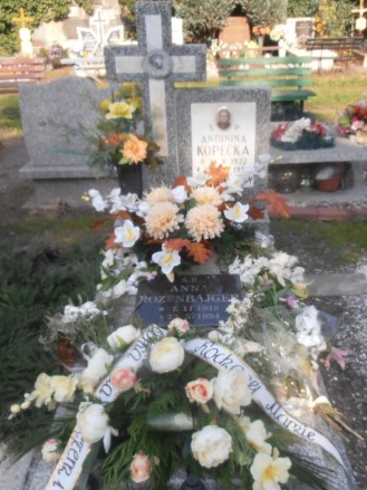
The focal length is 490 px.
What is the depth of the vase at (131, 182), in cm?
295.5
